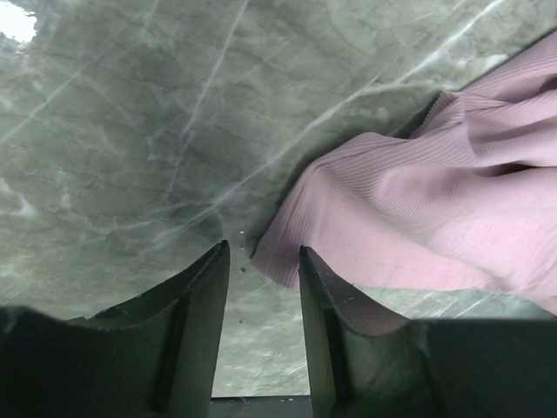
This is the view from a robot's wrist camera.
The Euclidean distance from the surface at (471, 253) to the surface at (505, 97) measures 0.09 meters.
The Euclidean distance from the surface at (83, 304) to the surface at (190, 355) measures 0.09 meters.
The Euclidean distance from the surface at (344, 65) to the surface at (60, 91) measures 0.09 meters.
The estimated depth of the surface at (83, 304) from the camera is 0.15 meters.
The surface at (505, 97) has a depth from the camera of 0.15 meters.
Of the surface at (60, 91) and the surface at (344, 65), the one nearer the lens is the surface at (60, 91).
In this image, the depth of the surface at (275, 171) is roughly 0.14 meters.
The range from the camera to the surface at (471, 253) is 0.21 meters.
